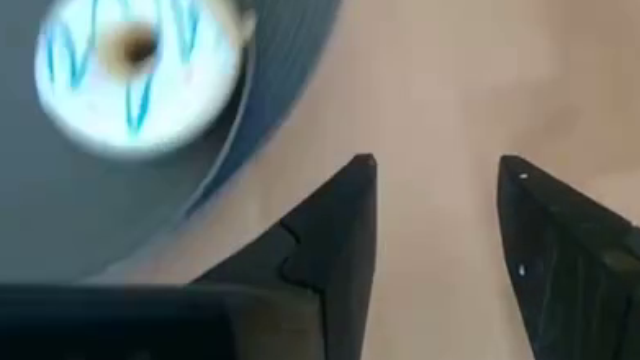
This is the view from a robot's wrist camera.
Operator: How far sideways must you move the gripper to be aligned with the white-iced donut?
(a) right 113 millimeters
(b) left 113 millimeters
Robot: b
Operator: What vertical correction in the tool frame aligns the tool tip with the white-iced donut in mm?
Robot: Up 5 millimeters
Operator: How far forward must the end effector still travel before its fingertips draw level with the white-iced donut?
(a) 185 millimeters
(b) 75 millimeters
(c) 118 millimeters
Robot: c
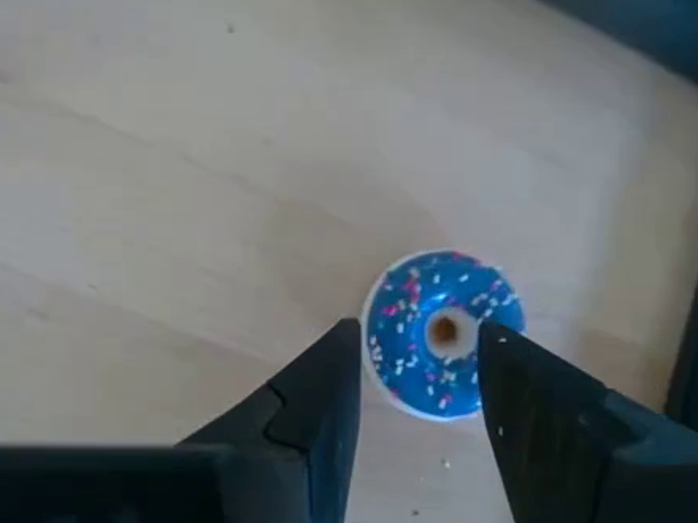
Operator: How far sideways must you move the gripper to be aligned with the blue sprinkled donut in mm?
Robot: Right 6 millimeters
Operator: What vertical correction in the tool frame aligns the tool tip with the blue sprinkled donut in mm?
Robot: Up 4 millimeters
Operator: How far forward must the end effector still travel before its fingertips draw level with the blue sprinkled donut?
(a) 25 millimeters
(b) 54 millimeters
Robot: a
